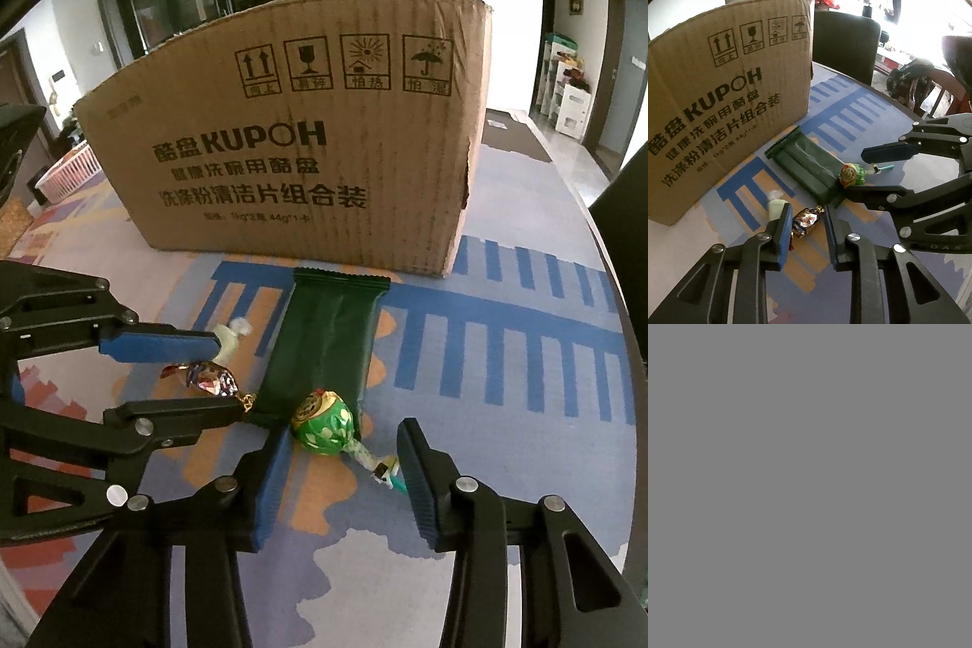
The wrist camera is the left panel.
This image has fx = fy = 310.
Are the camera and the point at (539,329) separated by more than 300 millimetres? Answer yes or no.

No.

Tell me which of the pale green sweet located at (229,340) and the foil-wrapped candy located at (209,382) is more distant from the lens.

The pale green sweet.

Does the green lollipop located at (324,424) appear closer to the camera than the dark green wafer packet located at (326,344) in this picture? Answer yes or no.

Yes.

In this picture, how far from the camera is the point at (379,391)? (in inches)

That's 5.4 inches.

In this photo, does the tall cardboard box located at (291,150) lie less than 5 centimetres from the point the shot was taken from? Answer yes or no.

No.

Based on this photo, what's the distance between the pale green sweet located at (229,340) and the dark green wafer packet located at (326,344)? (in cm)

5.4 centimetres

